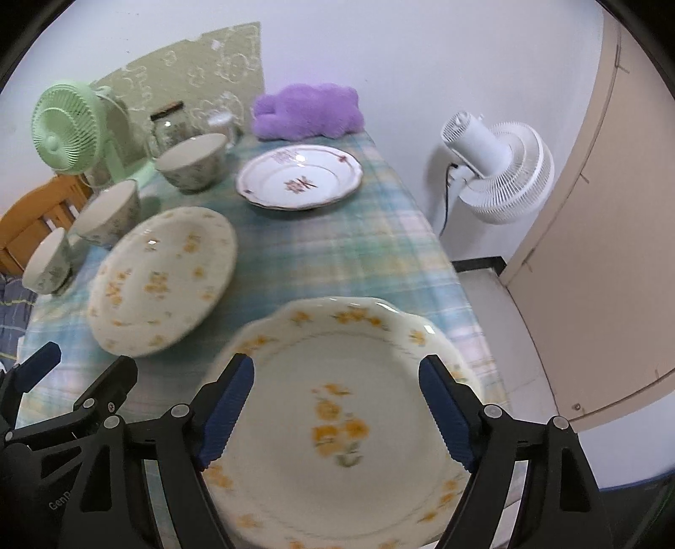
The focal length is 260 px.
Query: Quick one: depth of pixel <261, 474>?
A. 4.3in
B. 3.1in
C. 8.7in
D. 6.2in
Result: D
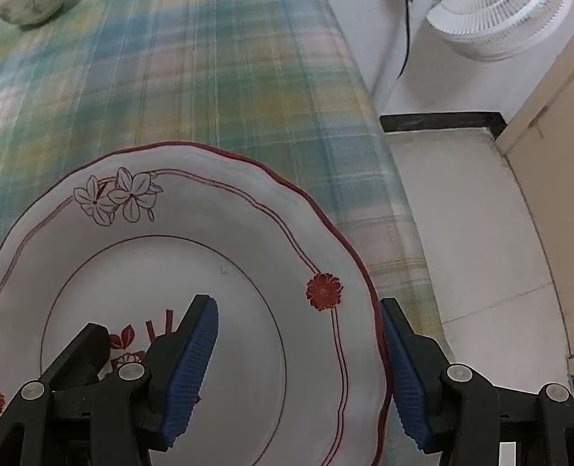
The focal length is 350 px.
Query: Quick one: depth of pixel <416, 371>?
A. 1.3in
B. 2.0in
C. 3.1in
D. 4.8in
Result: C
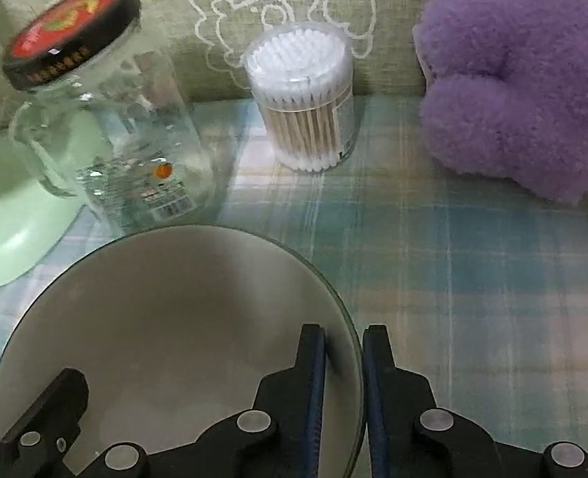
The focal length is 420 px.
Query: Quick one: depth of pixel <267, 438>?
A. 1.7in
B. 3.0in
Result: B
